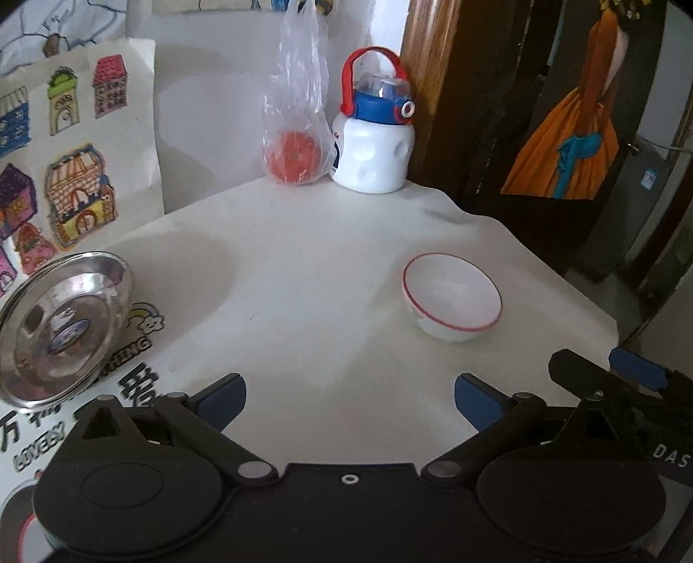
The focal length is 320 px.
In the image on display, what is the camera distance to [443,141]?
1.559 ft

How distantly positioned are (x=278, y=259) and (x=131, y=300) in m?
0.14

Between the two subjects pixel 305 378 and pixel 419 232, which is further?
pixel 419 232

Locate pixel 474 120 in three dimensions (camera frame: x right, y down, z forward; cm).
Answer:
(23.7, -33.7, 51.4)

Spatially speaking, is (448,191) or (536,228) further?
(536,228)

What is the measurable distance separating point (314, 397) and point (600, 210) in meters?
1.35

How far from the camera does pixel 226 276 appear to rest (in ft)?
0.91

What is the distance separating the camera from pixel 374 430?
7.87 inches

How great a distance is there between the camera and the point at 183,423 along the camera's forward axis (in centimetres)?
7.3

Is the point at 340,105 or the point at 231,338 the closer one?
the point at 231,338

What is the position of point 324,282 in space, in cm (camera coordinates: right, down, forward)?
(-2.3, -1.4, 28.9)

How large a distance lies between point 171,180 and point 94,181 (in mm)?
98

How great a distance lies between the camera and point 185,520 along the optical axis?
0.04 meters

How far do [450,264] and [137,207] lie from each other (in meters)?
0.34

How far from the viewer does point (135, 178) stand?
27.5 centimetres

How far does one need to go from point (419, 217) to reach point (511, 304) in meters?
0.16

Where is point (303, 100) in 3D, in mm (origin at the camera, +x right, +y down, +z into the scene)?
(-49, -212, 298)

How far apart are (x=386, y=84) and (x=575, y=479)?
40.6 cm

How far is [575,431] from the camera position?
6.1cm

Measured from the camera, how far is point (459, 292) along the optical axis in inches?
11.12

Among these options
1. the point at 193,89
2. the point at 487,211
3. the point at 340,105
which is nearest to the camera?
the point at 193,89

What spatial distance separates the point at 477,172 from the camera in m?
0.62

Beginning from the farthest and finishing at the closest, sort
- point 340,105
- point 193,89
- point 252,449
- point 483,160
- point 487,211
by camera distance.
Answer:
point 487,211
point 483,160
point 340,105
point 193,89
point 252,449
